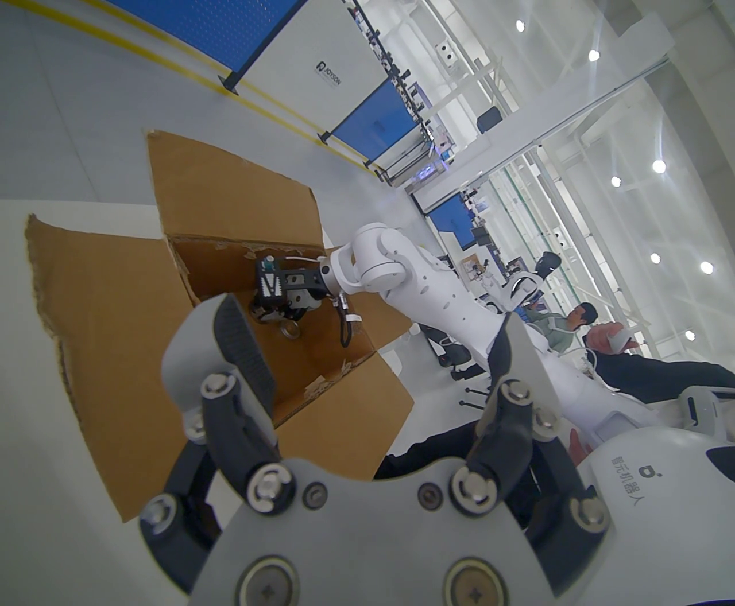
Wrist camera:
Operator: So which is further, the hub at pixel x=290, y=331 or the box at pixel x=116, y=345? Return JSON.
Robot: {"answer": "hub"}
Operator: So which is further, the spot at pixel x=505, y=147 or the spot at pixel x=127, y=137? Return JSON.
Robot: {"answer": "spot at pixel x=505, y=147"}
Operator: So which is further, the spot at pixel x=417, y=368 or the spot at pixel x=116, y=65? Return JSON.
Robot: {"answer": "spot at pixel x=417, y=368"}
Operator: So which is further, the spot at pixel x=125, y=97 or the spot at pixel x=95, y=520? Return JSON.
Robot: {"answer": "spot at pixel x=125, y=97"}
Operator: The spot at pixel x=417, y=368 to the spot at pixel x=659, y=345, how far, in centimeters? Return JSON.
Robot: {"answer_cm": 496.2}
